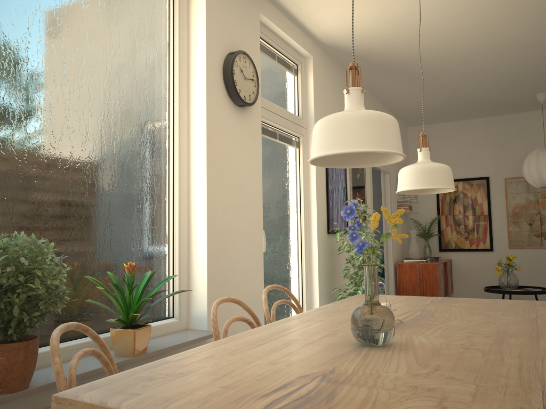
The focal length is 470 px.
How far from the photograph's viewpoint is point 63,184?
2.15m

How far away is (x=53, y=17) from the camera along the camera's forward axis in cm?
215

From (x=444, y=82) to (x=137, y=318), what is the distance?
4736 millimetres

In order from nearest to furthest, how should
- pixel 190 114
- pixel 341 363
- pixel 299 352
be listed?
pixel 341 363 → pixel 299 352 → pixel 190 114

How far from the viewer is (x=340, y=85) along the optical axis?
5018 millimetres

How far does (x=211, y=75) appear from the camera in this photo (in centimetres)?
293

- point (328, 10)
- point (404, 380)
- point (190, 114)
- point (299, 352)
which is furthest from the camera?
point (328, 10)

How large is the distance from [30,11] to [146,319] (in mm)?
1595

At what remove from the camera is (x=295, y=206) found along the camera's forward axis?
13.6ft

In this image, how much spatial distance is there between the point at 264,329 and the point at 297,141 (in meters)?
2.94

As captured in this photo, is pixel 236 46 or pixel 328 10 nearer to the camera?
pixel 236 46

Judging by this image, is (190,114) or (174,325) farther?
(190,114)

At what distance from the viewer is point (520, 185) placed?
22.9 feet

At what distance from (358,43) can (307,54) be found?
1.73ft

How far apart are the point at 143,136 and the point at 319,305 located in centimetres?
232

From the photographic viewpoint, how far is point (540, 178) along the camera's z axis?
589cm

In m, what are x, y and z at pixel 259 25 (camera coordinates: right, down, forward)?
(-0.10, -1.30, 3.51)

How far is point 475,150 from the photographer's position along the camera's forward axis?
288 inches

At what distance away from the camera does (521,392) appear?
0.84 metres

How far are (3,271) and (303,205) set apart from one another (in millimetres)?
2920

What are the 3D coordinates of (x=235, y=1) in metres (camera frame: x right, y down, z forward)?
(-0.25, -1.36, 3.23)

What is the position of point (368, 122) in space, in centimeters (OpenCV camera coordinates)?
(21, -17, 103)

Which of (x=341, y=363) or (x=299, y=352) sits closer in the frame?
(x=341, y=363)
